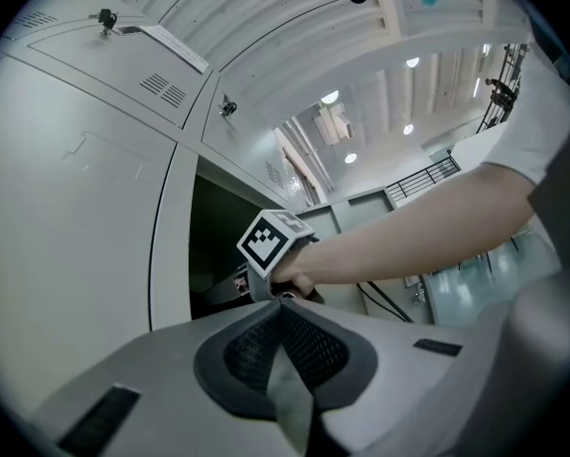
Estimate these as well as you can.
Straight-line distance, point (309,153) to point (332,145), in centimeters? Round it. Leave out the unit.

101

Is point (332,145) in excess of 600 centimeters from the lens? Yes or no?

No

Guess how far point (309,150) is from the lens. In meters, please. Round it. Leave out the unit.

4.52

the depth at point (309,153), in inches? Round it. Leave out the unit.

182

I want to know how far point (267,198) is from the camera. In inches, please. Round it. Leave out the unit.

11

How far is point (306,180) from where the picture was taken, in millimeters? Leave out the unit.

5519

